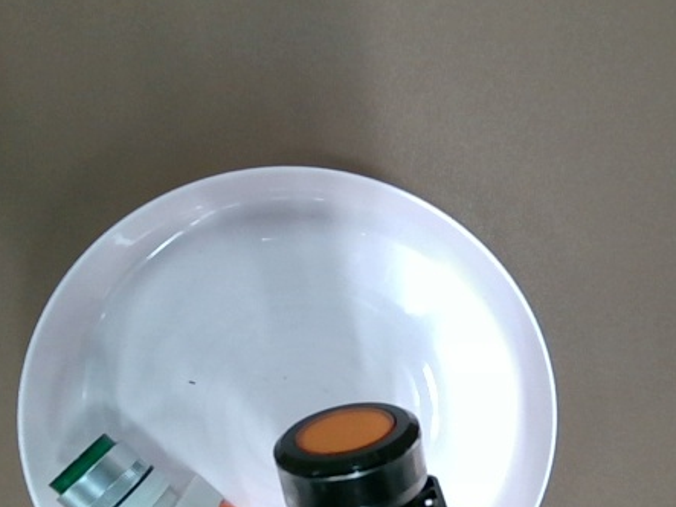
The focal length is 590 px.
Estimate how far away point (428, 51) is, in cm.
20.1
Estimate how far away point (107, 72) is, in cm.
19.1
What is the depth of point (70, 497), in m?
0.188
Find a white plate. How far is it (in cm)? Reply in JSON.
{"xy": [258, 300], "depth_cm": 20.8}
